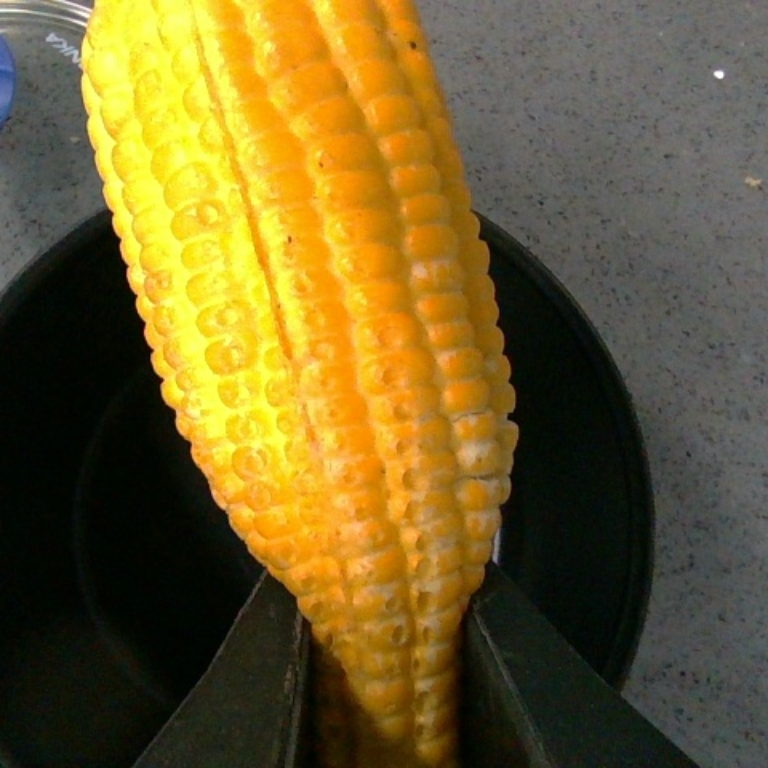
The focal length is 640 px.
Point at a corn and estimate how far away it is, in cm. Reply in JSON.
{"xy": [280, 168], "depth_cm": 7.3}
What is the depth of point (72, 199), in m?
0.257
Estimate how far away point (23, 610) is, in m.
0.168
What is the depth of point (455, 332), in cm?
7.8
